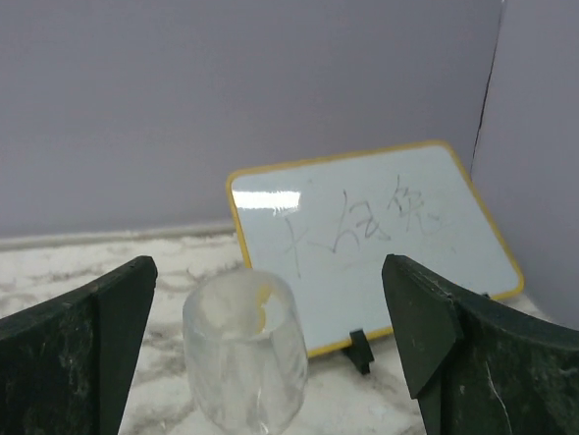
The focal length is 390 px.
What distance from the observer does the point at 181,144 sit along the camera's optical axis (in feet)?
1.859

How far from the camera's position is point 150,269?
0.143 m

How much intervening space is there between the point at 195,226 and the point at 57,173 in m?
0.218

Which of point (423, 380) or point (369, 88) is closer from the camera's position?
point (423, 380)

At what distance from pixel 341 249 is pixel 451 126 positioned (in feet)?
1.054

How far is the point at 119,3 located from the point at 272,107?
0.230 m

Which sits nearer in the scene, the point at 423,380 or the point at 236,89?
the point at 423,380

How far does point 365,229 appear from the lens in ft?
1.408

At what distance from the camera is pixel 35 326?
0.081 metres

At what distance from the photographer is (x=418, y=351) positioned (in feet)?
0.370

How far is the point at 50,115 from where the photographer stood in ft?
1.725

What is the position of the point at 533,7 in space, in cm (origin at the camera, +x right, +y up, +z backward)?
(29.6, 25.5, -46.4)

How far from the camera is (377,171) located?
469 mm

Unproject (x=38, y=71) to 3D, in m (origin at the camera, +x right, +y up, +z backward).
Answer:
(-0.329, 0.192, -0.497)

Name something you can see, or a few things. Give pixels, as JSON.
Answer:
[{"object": "glass", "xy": [247, 365]}]

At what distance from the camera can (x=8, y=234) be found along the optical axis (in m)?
0.608

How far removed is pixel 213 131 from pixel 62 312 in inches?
19.62

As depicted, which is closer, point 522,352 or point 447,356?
point 522,352
